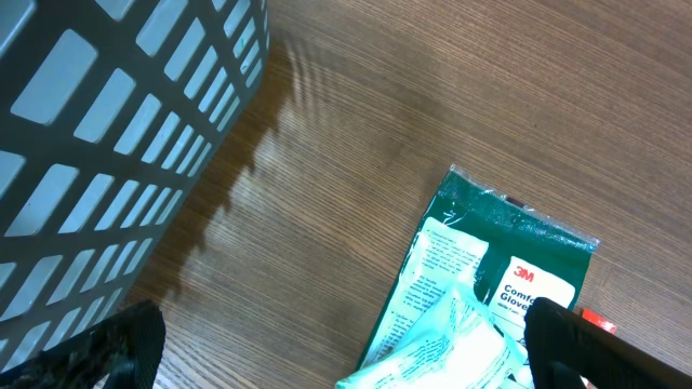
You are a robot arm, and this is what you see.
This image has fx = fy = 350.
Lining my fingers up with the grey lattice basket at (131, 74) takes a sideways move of 0.074 m left.
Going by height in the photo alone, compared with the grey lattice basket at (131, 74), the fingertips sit lower.
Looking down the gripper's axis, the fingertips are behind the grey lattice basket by 0.055 m.
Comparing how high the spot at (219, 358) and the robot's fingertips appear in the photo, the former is lower.
